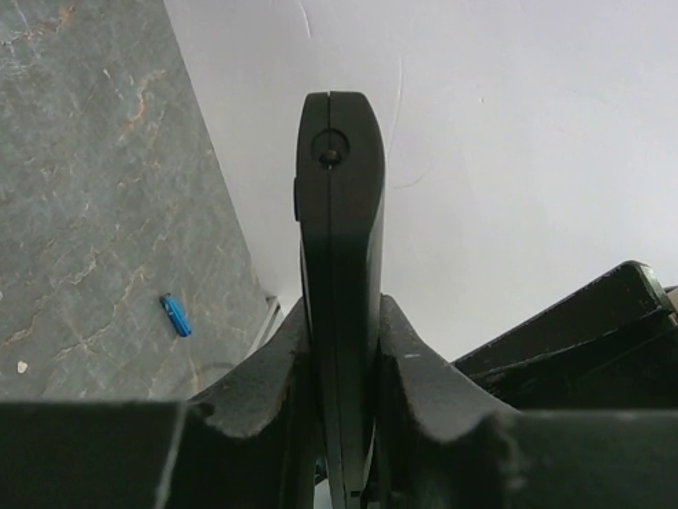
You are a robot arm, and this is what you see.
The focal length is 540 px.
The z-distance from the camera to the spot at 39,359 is 12.1 in.
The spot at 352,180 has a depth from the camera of 3.2 in.
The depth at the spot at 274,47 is 28.3 in.
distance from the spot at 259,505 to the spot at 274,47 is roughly 28.9 in
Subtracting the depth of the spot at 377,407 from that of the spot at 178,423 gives -3.0 in.
